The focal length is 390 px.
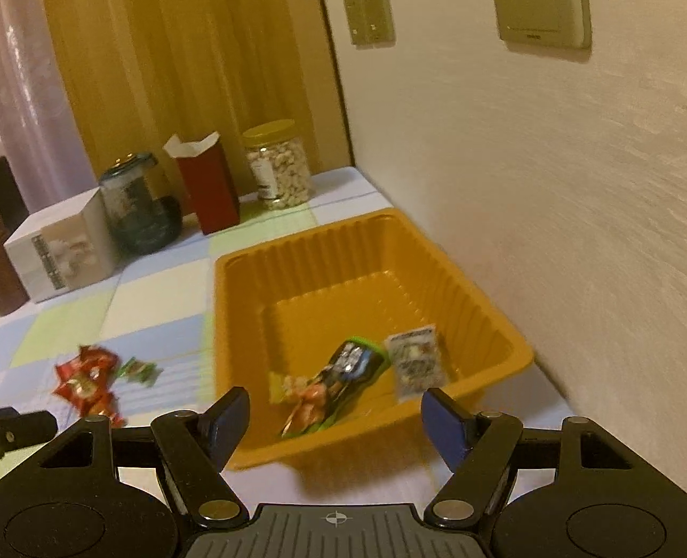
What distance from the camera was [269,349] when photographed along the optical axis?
38.6cm

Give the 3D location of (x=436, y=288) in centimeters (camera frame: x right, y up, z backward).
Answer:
(8.4, -0.8, -35.4)

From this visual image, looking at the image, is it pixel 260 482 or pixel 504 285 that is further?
pixel 504 285

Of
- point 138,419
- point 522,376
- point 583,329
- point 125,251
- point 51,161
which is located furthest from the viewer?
point 51,161

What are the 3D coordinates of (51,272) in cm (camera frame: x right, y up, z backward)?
(-51.1, 1.8, -56.6)

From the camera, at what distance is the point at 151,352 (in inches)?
16.50

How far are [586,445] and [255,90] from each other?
73.8cm

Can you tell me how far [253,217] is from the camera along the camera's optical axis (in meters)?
0.663

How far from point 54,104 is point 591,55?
5.729 feet

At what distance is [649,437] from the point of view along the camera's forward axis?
18.1 centimetres

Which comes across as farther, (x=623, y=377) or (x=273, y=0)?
(x=273, y=0)

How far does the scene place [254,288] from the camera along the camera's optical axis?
1.431 feet

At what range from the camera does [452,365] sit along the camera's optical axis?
12.85 inches

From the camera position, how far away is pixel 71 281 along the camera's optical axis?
23.06 inches

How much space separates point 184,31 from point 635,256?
0.730 meters

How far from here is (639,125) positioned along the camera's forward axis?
0.148 meters

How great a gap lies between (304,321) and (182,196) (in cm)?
44.3

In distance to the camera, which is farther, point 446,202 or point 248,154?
point 248,154

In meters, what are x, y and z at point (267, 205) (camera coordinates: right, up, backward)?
(-0.130, 0.128, -0.675)

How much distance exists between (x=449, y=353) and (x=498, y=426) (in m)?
0.259

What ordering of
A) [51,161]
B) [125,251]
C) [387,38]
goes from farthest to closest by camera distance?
1. [51,161]
2. [125,251]
3. [387,38]

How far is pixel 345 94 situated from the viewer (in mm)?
692

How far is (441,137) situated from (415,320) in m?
0.187
